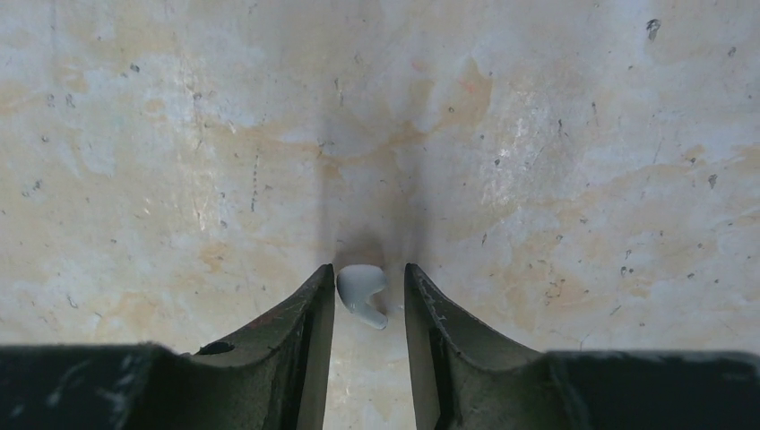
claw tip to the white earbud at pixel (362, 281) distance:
0.005m.
